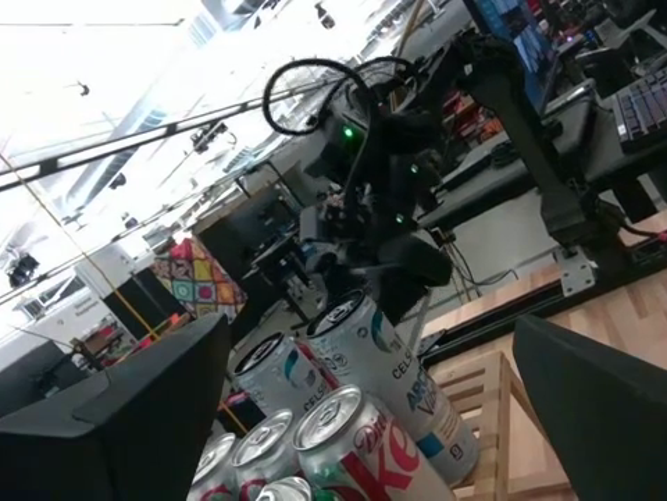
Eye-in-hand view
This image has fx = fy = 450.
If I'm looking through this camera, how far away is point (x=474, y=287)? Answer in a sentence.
The camera's distance to point (x=474, y=287) comes out to 3.1 m.
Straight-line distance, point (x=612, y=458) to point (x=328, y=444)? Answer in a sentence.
The distance separating point (x=612, y=458) and point (x=328, y=444) is roughly 0.2 m.
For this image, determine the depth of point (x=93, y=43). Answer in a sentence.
The scene depth at point (x=93, y=43) is 3.5 m.
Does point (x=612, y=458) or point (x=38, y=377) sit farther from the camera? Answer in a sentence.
Between point (x=612, y=458) and point (x=38, y=377), the object deeper in the scene is point (x=38, y=377).
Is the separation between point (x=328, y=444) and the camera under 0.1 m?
No.
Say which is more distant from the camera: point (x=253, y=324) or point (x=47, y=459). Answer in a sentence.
In this photo, of point (x=253, y=324) and point (x=47, y=459), the more distant one is point (x=253, y=324).
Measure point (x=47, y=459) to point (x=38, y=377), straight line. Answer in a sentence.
The distance of point (x=47, y=459) from point (x=38, y=377) is about 3.5 m.
